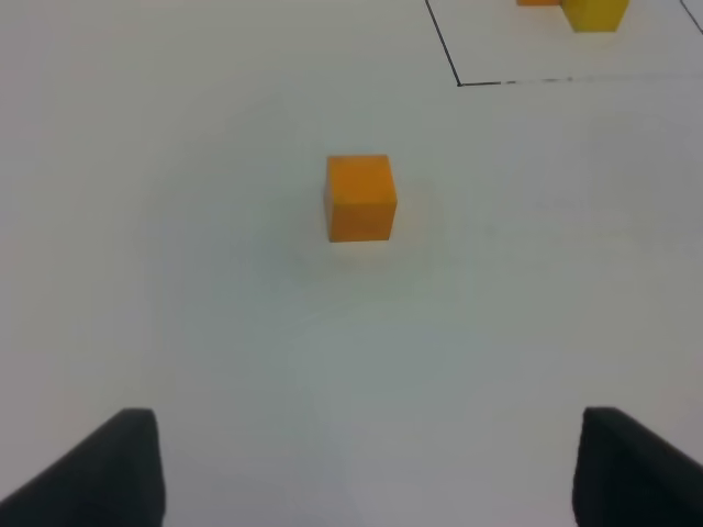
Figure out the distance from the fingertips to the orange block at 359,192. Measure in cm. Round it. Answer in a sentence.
Distance from the claw tips to the orange block at 359,192 is estimated at 28 centimeters.

